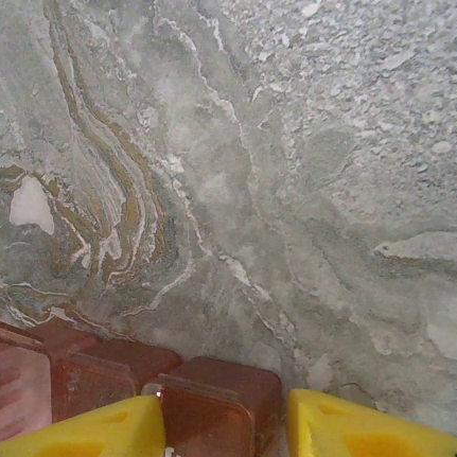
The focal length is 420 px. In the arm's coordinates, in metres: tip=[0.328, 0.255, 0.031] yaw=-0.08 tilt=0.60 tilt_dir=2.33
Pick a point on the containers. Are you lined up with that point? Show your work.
Containers: pixel (212, 424)
Spot straight below the gripper: (224, 411)
Offset right in the image ~ -0.001 m
Offset up in the image ~ -0.001 m
Image right, in the arm's axes = (cos(yaw), sin(yaw)) = (cos(-0.08), sin(-0.08)) = (0.997, -0.080)
Image up, in the arm's axes = (-sin(yaw), cos(yaw)) = (0.080, 0.997)
Move = offset right * image right + offset up * image up = -0.001 * (0.997, -0.080) + (-0.001) * (0.080, 0.997) = (-0.001, -0.001) m
New position = tip + move = (0.328, 0.255) + (-0.001, -0.001) = (0.327, 0.254) m
Length of the move = sqrt((-0.001)**2 + (-0.001)**2) = 0.001 m
Lined up (within 0.02 m)? 0.001 < 0.02, so yes
